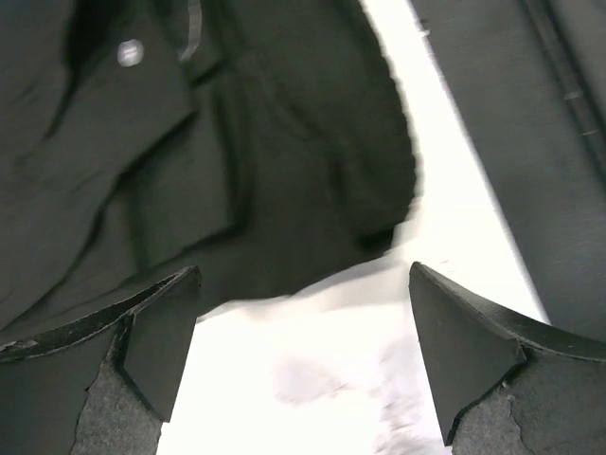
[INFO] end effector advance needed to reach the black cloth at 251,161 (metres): 0.05
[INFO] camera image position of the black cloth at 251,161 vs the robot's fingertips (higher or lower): higher
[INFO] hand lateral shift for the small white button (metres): left 0.09
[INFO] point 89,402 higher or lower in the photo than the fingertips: lower
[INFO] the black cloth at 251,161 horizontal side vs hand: left
